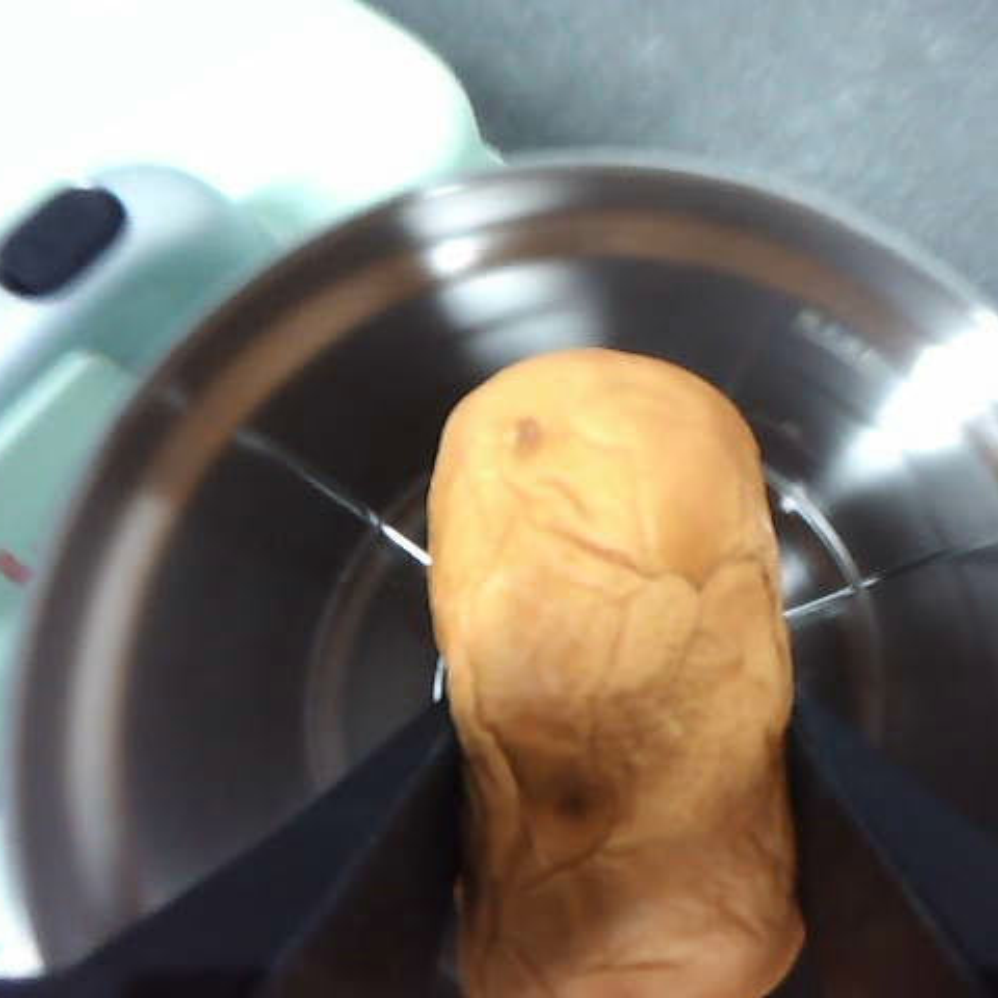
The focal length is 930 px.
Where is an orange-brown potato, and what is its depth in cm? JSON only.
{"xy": [614, 668], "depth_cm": 10.4}
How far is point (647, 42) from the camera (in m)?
0.319
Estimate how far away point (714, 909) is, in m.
0.105
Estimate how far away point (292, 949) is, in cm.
7.0
